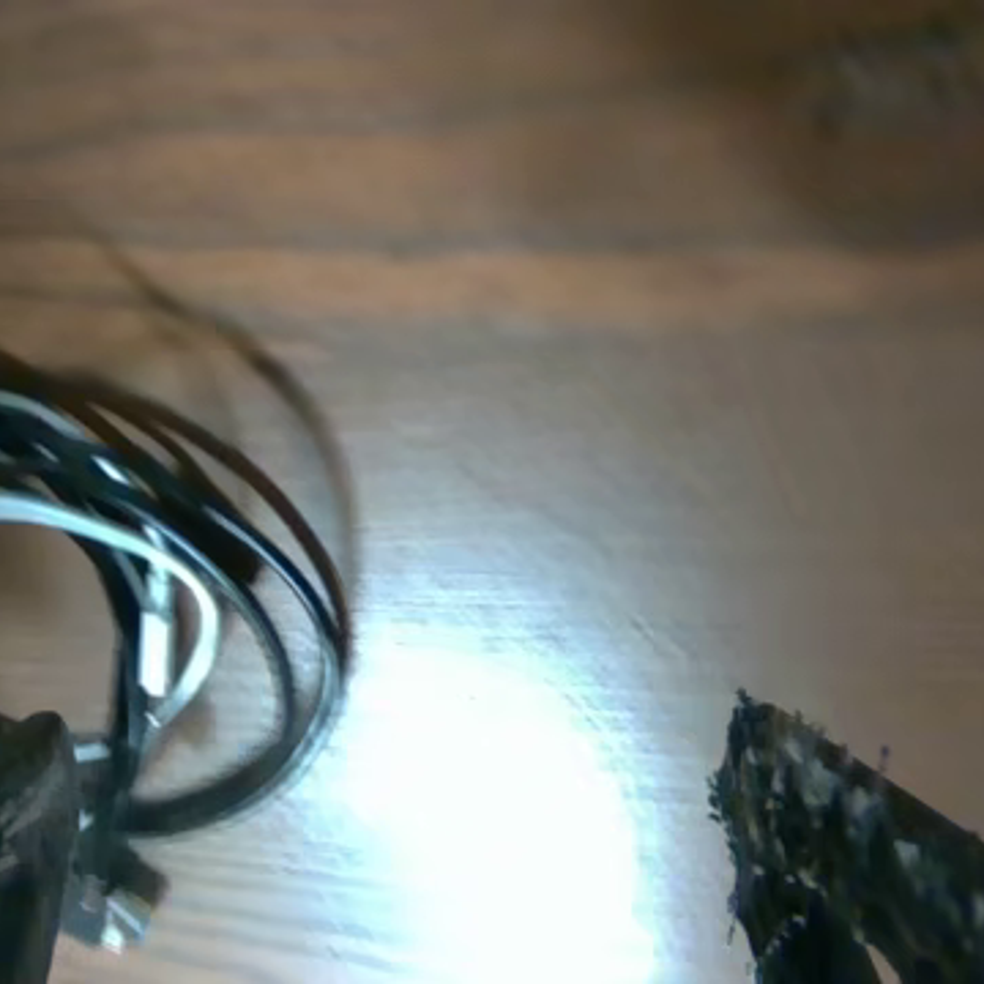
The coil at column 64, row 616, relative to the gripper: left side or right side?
Left
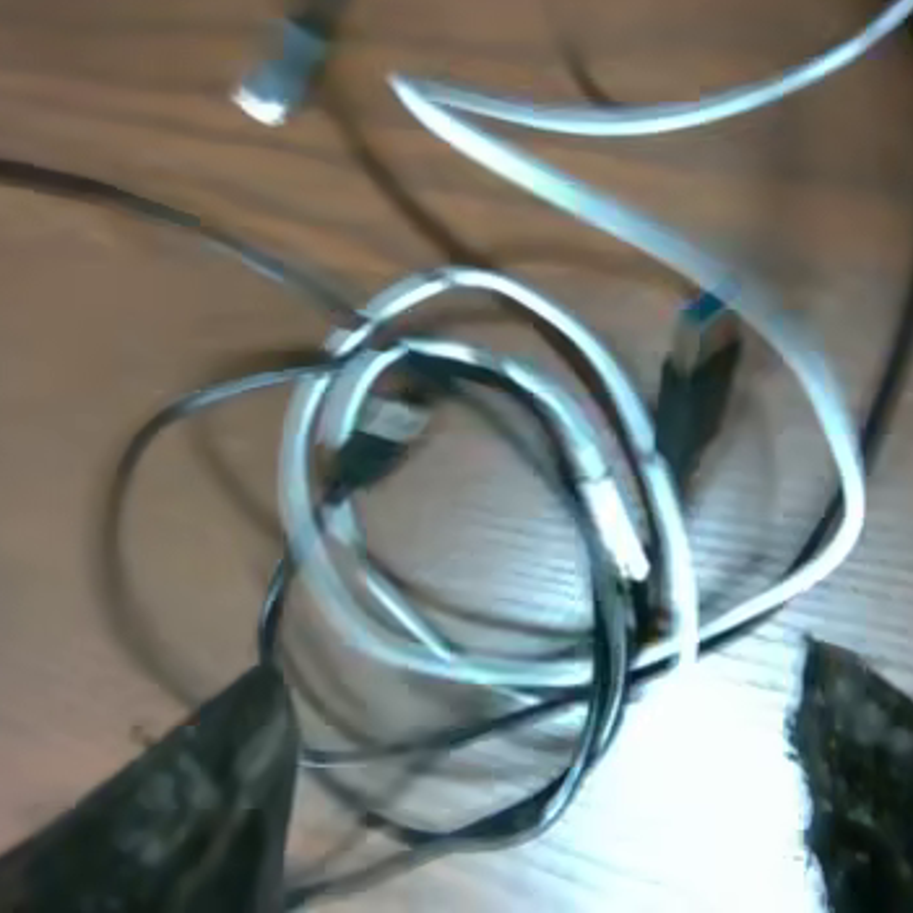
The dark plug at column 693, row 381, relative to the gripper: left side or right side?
Right
